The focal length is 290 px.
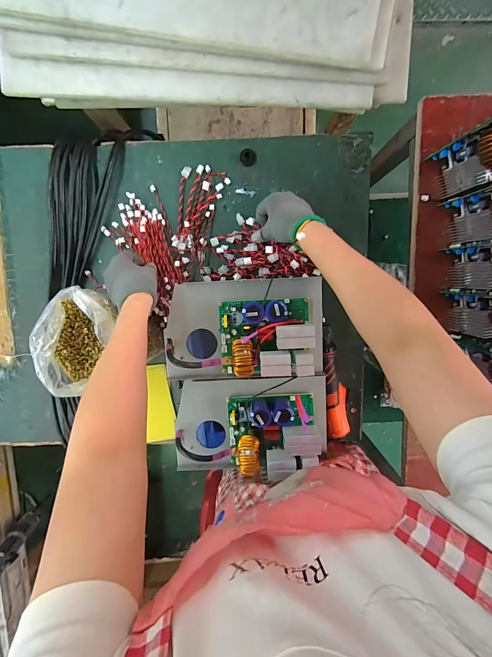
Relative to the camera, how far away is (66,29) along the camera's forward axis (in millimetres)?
433

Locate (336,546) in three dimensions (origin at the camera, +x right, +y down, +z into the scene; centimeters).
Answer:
(7.1, 17.0, 22.4)

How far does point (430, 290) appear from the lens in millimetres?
495

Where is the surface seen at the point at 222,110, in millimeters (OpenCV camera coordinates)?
(-86, -810, 1069)

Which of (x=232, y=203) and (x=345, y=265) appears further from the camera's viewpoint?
(x=232, y=203)

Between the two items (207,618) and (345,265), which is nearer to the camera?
(207,618)

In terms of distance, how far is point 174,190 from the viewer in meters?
0.548

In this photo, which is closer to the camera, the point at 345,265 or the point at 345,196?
the point at 345,265

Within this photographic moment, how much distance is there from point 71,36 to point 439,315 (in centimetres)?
74.0

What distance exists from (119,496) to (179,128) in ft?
4.076

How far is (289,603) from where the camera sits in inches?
7.07

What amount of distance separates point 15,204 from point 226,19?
1.599ft

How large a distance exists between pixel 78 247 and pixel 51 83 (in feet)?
0.835

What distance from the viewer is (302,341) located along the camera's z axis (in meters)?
0.427

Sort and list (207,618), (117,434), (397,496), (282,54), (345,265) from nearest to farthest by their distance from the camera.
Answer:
1. (207,618)
2. (397,496)
3. (117,434)
4. (345,265)
5. (282,54)

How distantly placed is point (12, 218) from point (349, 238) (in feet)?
2.152

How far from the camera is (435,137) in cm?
46.3

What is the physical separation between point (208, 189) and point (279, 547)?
1.792 feet

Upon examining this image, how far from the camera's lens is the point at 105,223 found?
0.560 metres

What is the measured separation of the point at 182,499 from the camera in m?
1.444

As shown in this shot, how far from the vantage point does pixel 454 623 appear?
6.16 inches

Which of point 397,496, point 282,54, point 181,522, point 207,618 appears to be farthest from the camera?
point 181,522

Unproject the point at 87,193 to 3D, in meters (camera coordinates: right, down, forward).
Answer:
(-0.303, -0.257, 0.547)
